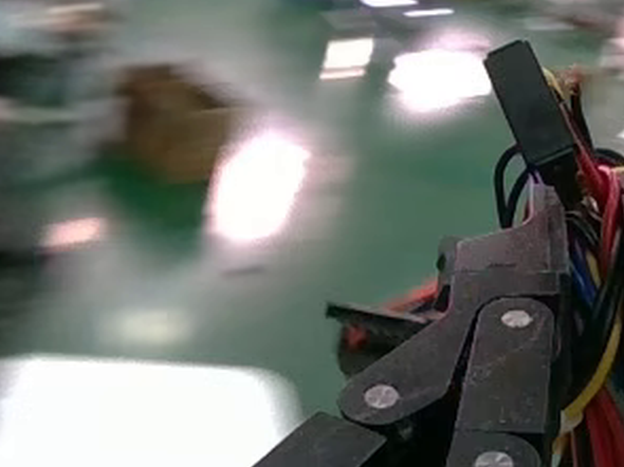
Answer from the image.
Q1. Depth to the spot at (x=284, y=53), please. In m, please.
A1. 5.309 m.

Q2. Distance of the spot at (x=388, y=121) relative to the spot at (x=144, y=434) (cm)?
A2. 370.7 cm.

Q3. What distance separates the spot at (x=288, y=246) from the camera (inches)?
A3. 130.3 in.

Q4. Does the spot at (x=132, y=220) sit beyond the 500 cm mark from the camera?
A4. No.

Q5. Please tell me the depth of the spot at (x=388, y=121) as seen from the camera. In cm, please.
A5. 471.2 cm.

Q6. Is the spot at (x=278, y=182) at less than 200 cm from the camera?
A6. No.

